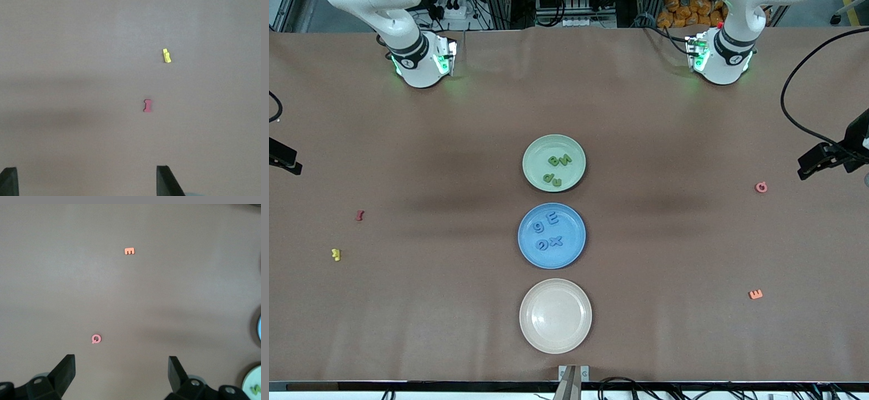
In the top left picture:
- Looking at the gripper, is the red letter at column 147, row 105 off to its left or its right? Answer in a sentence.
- To grasp the red letter at column 147, row 105, the jaws have to slide right.
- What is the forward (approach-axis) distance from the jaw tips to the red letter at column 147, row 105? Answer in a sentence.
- Only counting the approach direction, the red letter at column 147, row 105 is forward of the fingertip plane by 422 mm.
